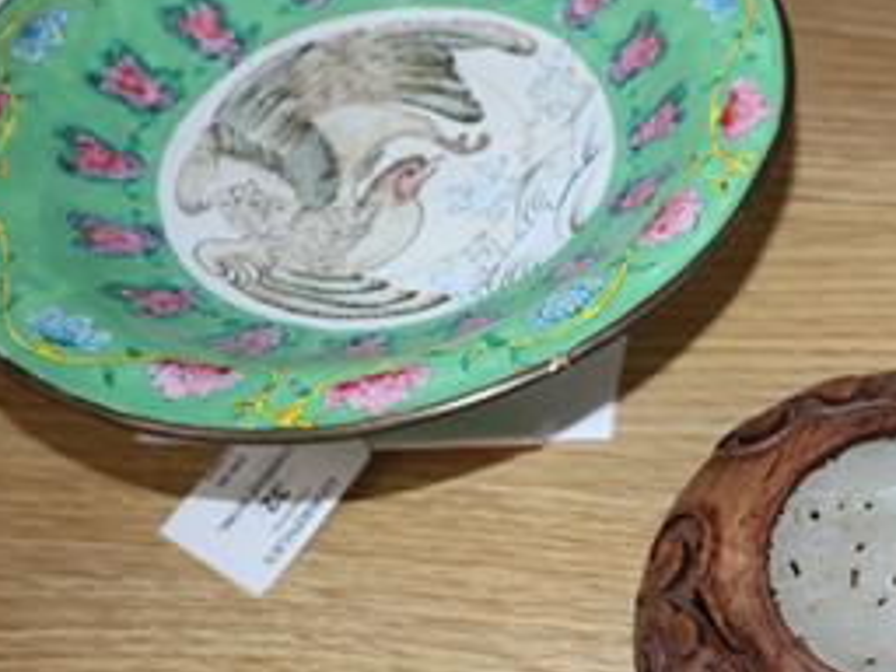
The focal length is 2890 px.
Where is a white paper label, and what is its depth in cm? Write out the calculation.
Location: (264, 509)
Edges: (187, 551), (365, 446)
Size in the image = √((365 − 187)² + (551 − 446)²) = 207 px
True size ≈ 4.7 cm
Distance from the camera = focal length × true size / size in the image = 2890 × 4.7 / 207 = 65.6 cm
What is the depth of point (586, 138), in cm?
66.9
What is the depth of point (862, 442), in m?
0.59
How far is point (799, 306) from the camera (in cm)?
67.7
